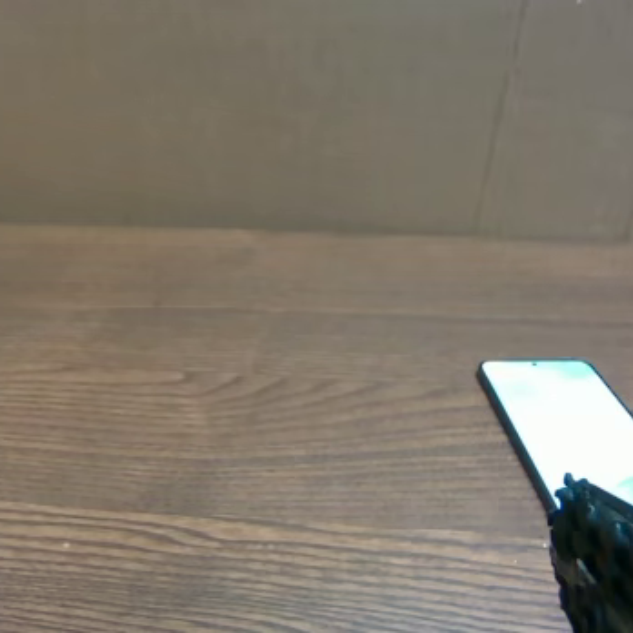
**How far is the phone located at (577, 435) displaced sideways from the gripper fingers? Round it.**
Right 19 centimeters

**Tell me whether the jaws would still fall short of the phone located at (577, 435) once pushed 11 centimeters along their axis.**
Yes

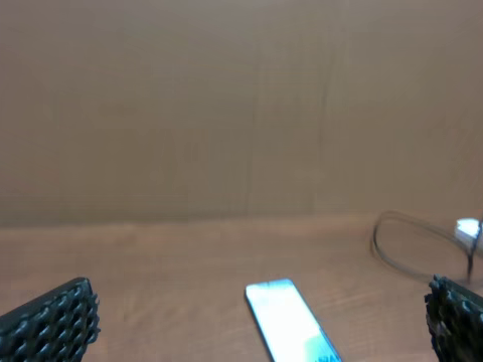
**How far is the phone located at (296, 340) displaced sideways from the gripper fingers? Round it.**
Right 5 centimeters

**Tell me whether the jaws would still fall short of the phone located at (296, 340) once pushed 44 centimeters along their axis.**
No

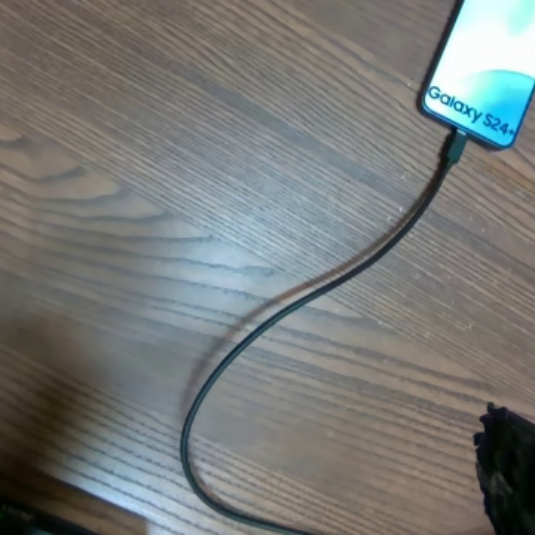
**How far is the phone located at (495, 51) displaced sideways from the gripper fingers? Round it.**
Right 19 centimeters

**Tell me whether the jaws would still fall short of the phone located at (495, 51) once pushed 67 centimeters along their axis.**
No

